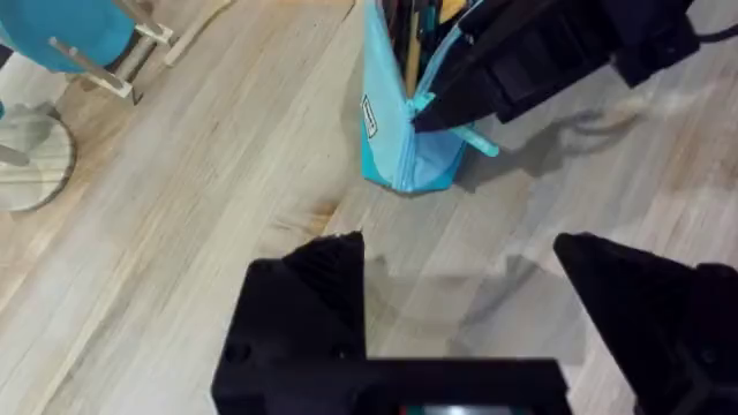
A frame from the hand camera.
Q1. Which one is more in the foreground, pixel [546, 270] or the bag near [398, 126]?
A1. It's the bag near [398, 126].

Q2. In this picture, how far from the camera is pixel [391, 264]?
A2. 0.354 m, roughly.

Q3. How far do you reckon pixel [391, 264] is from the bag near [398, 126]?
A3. Around 0.121 m.

